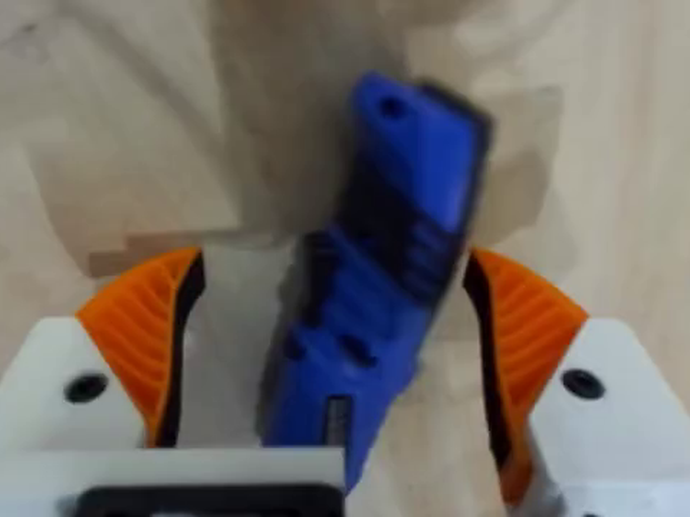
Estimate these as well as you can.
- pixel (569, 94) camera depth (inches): 9
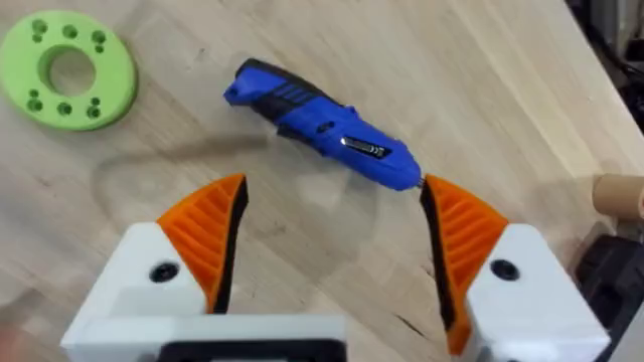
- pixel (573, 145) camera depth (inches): 13
